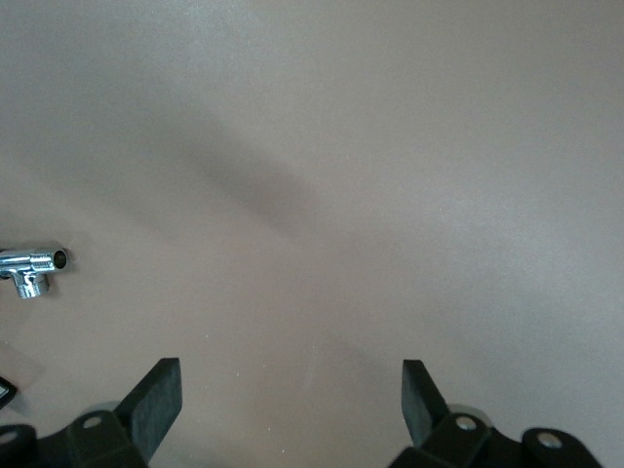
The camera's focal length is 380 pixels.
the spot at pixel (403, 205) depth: 27.4 cm.
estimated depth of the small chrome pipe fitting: 28.1 cm.
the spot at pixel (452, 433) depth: 10.1 cm.
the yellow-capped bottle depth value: Not in this picture.
